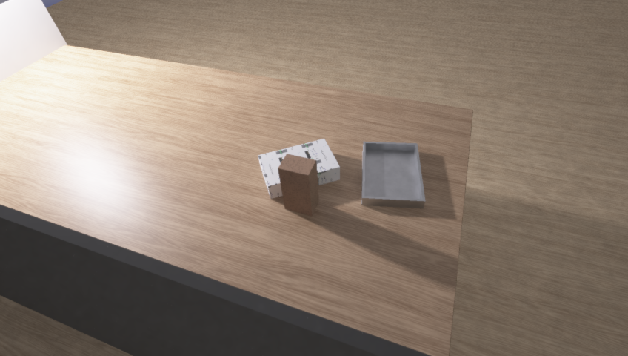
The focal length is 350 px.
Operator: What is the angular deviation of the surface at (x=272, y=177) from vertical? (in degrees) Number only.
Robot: 90
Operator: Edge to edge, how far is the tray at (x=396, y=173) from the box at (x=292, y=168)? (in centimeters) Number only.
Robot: 12.0
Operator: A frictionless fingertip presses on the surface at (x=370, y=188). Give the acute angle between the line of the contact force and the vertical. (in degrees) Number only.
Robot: 0
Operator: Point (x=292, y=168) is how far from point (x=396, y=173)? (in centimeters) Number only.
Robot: 35.2
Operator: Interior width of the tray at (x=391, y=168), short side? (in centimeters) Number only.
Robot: 15.5
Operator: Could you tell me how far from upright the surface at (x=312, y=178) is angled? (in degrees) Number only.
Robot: 0
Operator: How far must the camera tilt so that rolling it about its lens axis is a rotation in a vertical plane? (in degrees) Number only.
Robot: 47
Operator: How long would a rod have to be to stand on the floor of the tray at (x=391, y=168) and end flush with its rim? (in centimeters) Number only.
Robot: 2.6
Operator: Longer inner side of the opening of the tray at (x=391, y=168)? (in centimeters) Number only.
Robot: 22.1
